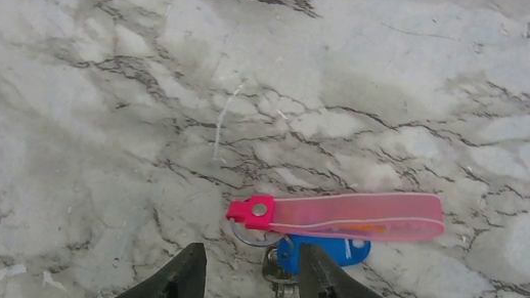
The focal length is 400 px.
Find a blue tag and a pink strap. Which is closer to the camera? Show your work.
Blue tag: pixel (346, 251), depth ~ 20.9 cm
Pink strap: pixel (385, 217), depth ~ 18.8 cm
Depths: 18.8 < 20.9
Answer: pink strap
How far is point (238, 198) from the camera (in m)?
0.216
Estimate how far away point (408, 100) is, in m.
0.200
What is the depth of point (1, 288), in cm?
24.0
